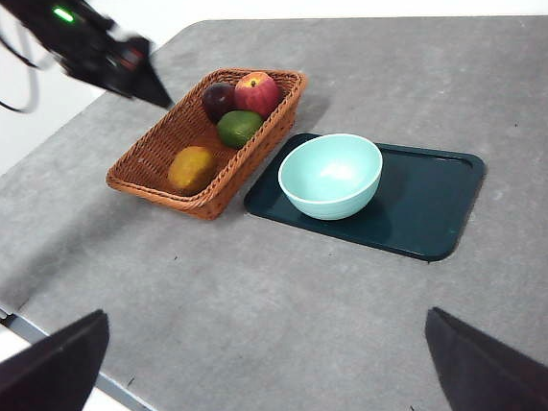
| which nearer the wicker basket vs the dark tray | the dark tray |
| the red fruit seen at [257, 92] width (real) | 6.9 centimeters |
| camera-to-green fruit seen at [236, 128] distance | 61.2 centimeters |
| dist the green fruit seen at [236, 128] to the wicker basket seen at [138, 174] | 16.1 centimeters |
